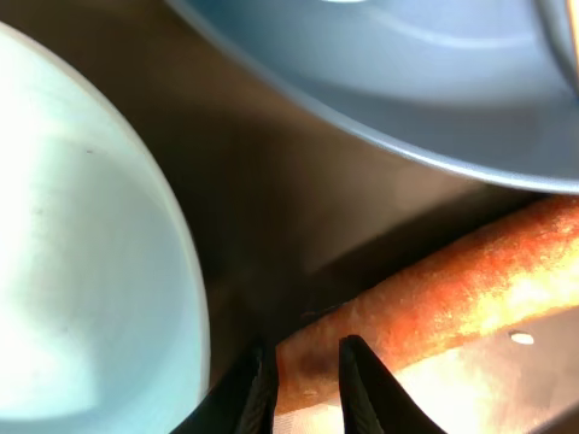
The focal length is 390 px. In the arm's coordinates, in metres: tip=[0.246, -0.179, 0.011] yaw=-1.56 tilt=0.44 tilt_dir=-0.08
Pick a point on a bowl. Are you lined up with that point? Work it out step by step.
Bowl: at (62, 314)
Where the gripper would land: (297, 348)
Offset right in the image ≈ -0.063 m
Offset up in the image ≈ 0.007 m
Image right, in the arm's axes = (cos(yaw), sin(yaw)) = (cos(-1.56), sin(-1.56)) = (0.011, -1.000)
Image up, in the arm's axes = (-sin(yaw), cos(yaw)) = (1.000, 0.011)
Move = offset right * image right + offset up * image up = -0.063 * (0.011, -1.000) + 0.007 * (1.000, 0.011) = (0.006, 0.063) m
New position = tip + move = (0.246, -0.179) + (0.006, 0.063) = (0.252, -0.116) m
Distance to move = sqrt(0.006^2 + 0.063^2) = 0.063 m
Lined up (within 0.02 m)? 0.063 >= 0.02, so no
